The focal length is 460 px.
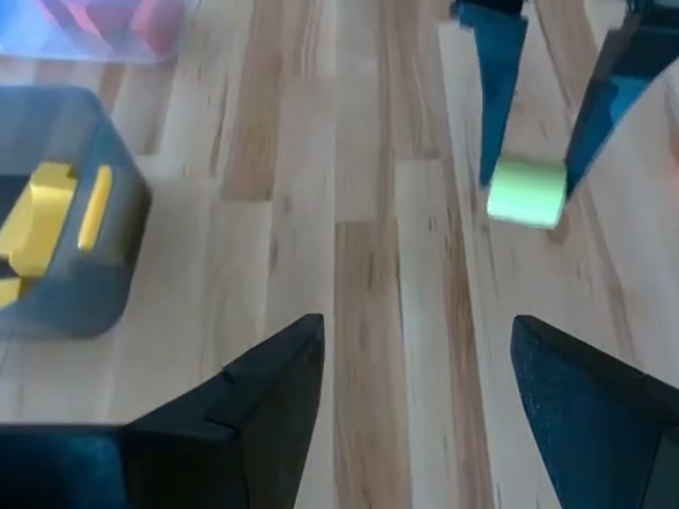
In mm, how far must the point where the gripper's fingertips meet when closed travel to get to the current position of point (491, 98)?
126

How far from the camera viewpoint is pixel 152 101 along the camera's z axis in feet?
1.245

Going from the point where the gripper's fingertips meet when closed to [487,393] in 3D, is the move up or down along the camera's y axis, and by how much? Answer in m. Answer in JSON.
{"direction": "down", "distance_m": 0.061}

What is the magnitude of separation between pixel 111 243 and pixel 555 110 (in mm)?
323

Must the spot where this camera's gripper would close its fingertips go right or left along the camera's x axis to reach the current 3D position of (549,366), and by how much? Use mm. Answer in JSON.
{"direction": "right", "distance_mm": 20}

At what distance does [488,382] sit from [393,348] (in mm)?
59

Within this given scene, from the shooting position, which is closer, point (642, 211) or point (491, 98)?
point (491, 98)

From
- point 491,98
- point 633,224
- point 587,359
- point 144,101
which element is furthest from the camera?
point 144,101

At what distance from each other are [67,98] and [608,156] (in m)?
0.360

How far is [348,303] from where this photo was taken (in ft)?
0.955

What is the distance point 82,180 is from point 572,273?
29.2 cm

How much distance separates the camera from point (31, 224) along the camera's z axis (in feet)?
1.022

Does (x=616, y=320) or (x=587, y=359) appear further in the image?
(x=616, y=320)

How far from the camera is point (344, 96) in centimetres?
36.3

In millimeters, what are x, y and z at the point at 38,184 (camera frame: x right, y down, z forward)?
(-191, -45, 311)

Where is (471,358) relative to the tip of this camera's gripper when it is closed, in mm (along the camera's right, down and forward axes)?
(59, 42, 160)

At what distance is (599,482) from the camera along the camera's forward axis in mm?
70

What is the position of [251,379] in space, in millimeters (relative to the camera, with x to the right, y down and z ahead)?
(-14, 19, 72)

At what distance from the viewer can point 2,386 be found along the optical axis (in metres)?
0.294

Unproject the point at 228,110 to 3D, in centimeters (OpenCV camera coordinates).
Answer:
(-8.6, -11.2, 36.8)

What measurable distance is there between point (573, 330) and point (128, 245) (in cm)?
28.7

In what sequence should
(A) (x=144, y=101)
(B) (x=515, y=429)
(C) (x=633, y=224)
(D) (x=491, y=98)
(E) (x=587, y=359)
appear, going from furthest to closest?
(A) (x=144, y=101) > (C) (x=633, y=224) > (B) (x=515, y=429) > (D) (x=491, y=98) > (E) (x=587, y=359)

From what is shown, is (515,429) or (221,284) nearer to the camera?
(515,429)

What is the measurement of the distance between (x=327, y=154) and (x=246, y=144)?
6.2 cm

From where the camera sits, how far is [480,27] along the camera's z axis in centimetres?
17.4

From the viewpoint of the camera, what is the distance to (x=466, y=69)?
363 mm

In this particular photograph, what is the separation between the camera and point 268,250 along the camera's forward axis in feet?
1.027
